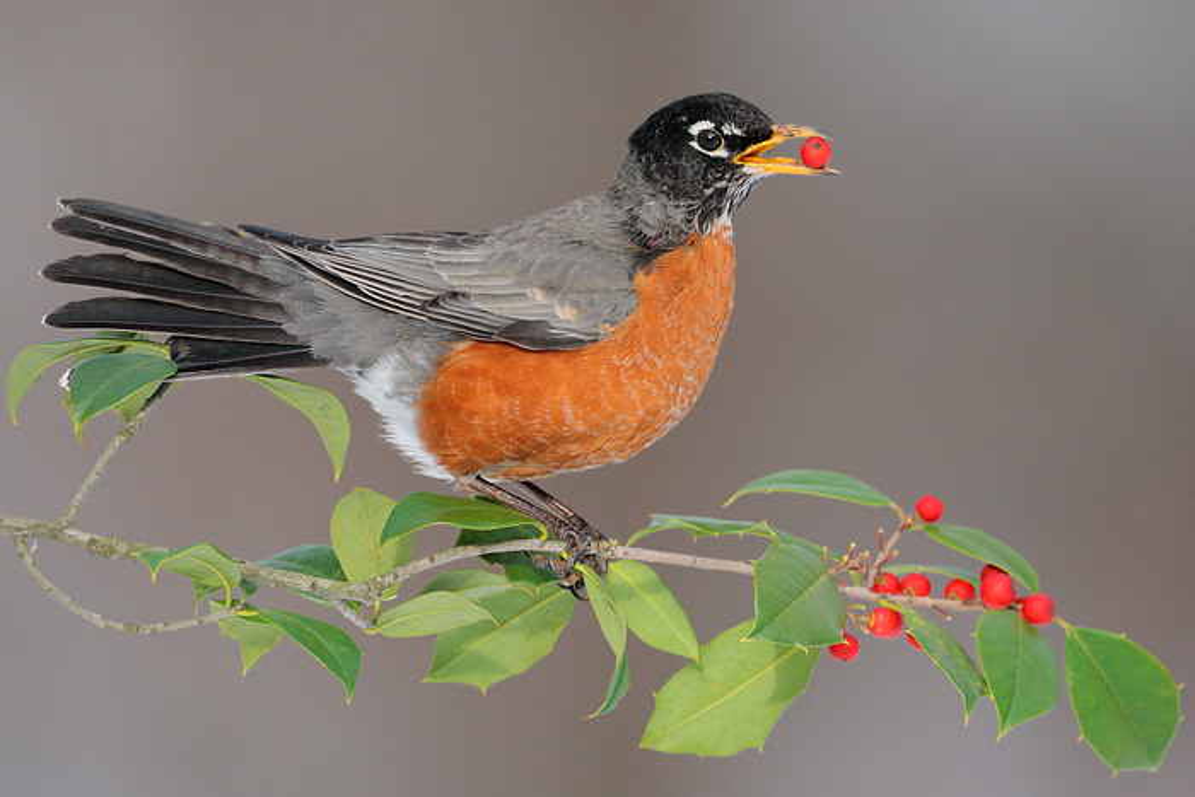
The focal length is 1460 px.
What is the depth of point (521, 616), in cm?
43.2
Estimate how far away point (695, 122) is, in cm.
48.7
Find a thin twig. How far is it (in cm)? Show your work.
Pixel: (101, 618)
Opposite edges: (17, 555), (229, 616)
Size in the image = √((229 − 17)² + (616 − 555)²) = 221 px
True size ≈ 5.5 cm
Depth = focal length × true size / size in the image = 1460 × 5.5 / 221 = 36.3 cm
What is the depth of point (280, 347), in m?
0.450
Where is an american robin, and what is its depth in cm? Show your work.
Pixel: (472, 306)
Opposite edges: (48, 319), (731, 292)
Size in the image = √((731 − 48)² + (319 − 292)²) = 684 px
True size ≈ 22.2 cm
Depth = focal length × true size / size in the image = 1460 × 22.2 / 684 = 47.4 cm
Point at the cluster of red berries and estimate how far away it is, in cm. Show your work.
Pixel: (955, 591)
Opposite edges: (827, 647), (1049, 596)
Size in the image = √((1049 − 827)² + (647 − 596)²) = 228 px
True size ≈ 6.3 cm
Depth = focal length × true size / size in the image = 1460 × 6.3 / 228 = 40.3 cm
